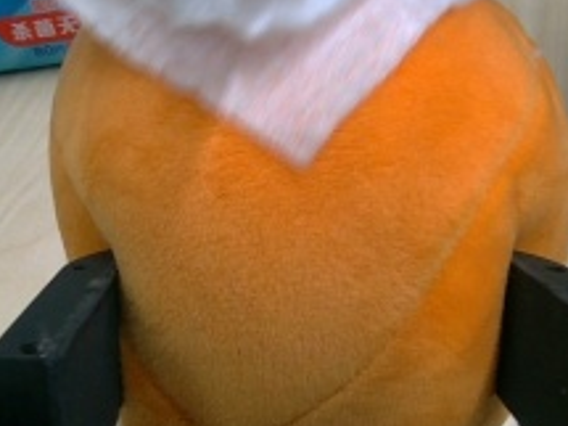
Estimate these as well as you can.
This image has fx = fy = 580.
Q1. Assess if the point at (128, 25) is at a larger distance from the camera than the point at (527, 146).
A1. nope

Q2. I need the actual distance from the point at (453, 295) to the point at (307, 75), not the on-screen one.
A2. 0.036 meters

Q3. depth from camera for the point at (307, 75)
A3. 0.082 meters

